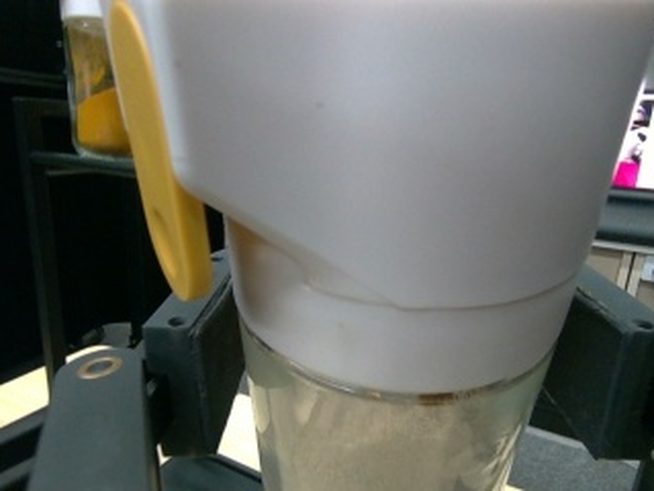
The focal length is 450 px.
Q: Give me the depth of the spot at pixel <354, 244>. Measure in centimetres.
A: 5 centimetres
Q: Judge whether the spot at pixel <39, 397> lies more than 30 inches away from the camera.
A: no
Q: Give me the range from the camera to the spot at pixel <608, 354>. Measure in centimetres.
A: 7 centimetres
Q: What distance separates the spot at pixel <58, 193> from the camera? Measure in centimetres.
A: 132 centimetres
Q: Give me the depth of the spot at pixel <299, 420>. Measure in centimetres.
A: 7 centimetres
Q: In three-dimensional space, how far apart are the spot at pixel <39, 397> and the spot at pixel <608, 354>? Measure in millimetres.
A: 614 millimetres
